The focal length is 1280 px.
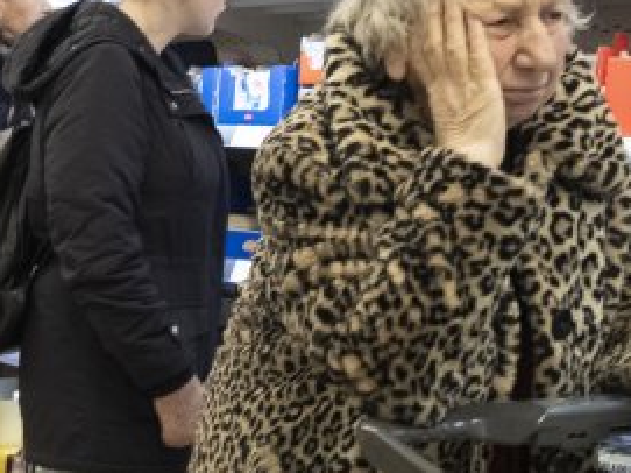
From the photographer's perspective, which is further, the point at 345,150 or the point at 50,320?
the point at 50,320

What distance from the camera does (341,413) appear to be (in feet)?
4.30

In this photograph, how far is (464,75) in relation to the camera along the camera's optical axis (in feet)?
4.15

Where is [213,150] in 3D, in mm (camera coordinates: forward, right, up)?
(2207, -177, 148)

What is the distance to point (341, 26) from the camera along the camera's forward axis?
1385mm

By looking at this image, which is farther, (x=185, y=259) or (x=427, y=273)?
(x=185, y=259)

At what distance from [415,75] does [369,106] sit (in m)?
0.07

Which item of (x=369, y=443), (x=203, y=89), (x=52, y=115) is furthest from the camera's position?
(x=203, y=89)

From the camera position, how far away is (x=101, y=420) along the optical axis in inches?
80.7

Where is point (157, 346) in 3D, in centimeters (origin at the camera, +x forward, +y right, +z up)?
(198, -25, -17)

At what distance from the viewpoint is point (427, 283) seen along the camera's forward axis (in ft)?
3.95

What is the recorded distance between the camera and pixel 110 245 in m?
1.94

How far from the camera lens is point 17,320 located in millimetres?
2113

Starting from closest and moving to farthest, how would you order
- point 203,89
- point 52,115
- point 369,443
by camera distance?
point 369,443, point 52,115, point 203,89

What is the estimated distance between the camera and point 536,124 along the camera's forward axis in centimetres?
138

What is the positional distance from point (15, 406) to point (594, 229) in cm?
234

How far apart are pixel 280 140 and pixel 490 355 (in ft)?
0.99

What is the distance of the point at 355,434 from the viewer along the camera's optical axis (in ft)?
4.19

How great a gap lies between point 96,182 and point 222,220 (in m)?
0.35

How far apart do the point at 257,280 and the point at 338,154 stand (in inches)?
8.1

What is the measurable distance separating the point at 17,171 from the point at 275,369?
953 millimetres

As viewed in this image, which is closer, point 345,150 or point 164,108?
point 345,150

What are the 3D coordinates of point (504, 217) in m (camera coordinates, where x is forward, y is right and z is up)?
(1.22, 0.17, 0.02)
